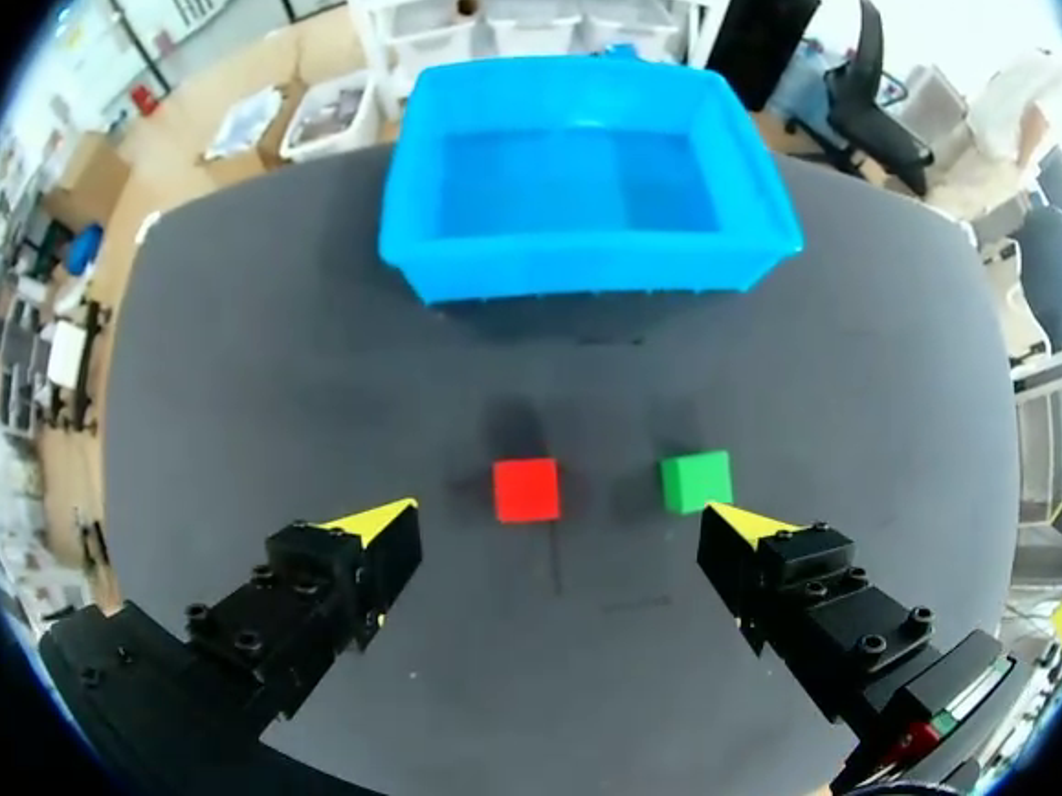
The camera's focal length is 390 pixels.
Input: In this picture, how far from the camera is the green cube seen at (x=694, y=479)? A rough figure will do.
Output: About 19 cm.
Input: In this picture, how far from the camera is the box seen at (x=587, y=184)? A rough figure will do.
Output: About 26 cm.
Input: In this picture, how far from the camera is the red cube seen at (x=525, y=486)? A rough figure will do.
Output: About 18 cm.
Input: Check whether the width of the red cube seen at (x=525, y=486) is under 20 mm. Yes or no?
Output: No.
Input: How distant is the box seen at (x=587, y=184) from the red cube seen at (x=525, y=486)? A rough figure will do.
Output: About 21 cm.
